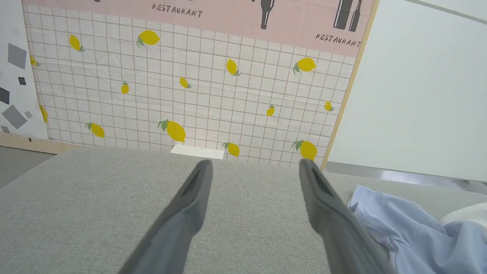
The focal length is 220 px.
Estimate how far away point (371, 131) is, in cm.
116.8
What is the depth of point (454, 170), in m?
1.278
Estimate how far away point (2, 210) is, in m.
0.278
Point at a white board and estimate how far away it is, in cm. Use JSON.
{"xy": [442, 103], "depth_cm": 110.5}
